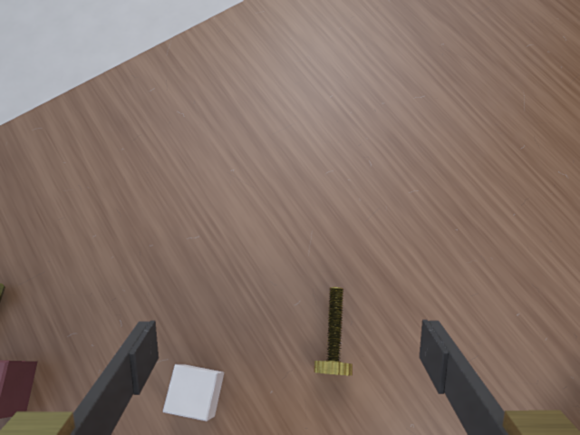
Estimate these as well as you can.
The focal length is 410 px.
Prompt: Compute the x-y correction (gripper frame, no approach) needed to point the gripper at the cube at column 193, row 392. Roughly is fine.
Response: Left 4 centimeters; down 4 centimeters

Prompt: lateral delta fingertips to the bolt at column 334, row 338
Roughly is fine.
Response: Right 2 centimeters

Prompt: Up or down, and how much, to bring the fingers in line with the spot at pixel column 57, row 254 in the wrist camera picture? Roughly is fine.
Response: Up 1 centimeter

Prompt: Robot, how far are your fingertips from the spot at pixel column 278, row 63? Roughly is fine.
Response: Approximately 19 centimeters

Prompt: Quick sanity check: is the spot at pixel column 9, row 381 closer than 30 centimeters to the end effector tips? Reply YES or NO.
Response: YES

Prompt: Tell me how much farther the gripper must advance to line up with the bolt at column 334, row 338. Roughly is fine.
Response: Approximately 4 centimeters

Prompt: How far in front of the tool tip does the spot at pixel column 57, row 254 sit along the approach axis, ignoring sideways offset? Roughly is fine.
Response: Approximately 8 centimeters

